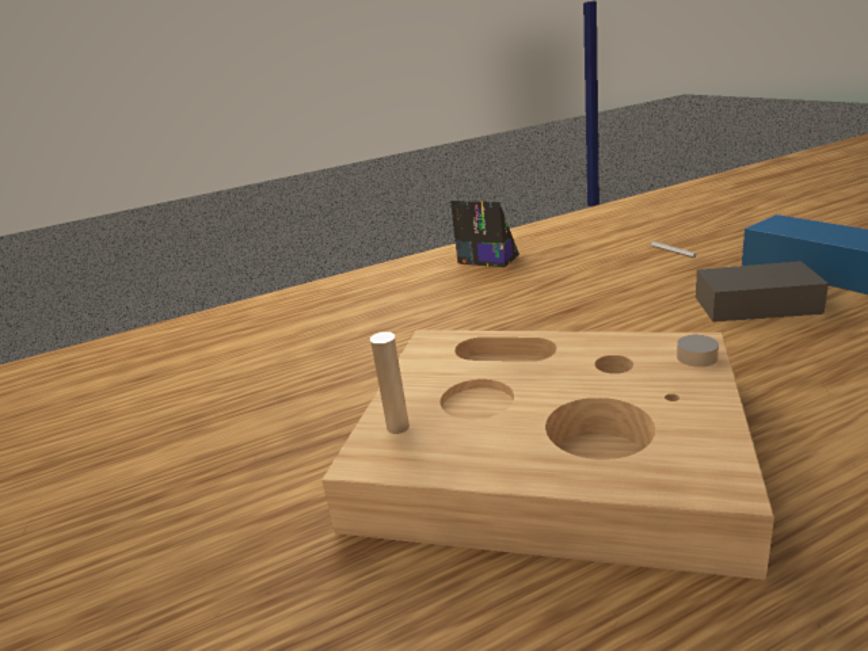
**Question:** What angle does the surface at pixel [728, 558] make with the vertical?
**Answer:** approximately 0°

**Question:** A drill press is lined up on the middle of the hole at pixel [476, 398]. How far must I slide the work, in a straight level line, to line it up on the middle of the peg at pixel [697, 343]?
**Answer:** approximately 12.4 centimetres

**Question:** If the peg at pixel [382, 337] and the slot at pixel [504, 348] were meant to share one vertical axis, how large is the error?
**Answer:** approximately 9.5 centimetres

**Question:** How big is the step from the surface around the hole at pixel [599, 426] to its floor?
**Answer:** approximately 2.2 centimetres

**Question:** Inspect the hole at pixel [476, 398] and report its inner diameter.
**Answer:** approximately 4.0 centimetres

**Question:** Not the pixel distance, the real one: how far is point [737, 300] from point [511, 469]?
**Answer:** approximately 25.4 centimetres

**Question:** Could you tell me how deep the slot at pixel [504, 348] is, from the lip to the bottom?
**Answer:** approximately 1.2 centimetres

